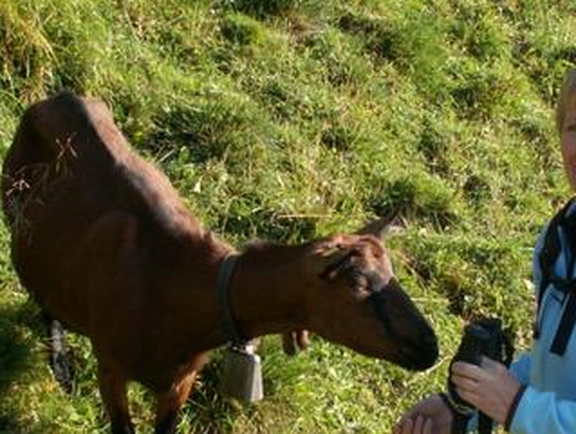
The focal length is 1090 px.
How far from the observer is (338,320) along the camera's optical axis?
3.90 metres

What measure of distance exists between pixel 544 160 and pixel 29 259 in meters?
4.44

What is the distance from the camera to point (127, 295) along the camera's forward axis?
14.6 ft

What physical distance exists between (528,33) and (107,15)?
154 inches

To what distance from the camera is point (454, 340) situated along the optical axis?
20.5 ft

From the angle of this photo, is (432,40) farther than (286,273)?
Yes

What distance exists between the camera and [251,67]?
7540 mm

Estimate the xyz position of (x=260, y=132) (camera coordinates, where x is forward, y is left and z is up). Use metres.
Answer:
(6.79, 0.17, 0.52)

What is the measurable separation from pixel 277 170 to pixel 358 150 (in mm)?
805

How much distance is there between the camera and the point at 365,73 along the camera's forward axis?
26.1 ft

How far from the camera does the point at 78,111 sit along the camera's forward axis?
5.41 m

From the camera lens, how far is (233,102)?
685 cm

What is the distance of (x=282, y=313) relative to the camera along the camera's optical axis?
405 centimetres

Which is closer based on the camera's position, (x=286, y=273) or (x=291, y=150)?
(x=286, y=273)

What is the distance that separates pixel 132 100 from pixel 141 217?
2.18 m

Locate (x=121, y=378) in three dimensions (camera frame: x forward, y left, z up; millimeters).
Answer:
(4529, 688, -671)

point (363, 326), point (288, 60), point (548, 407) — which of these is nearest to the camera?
point (548, 407)

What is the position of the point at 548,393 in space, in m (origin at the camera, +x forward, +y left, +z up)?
(2.72, -0.66, -0.45)

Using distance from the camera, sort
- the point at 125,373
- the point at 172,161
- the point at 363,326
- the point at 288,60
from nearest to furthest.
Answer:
the point at 363,326, the point at 125,373, the point at 172,161, the point at 288,60

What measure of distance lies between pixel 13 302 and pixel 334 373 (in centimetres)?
164

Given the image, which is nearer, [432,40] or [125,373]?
[125,373]

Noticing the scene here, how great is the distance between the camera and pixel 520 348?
6482 mm

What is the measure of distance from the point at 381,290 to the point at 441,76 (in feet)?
16.0
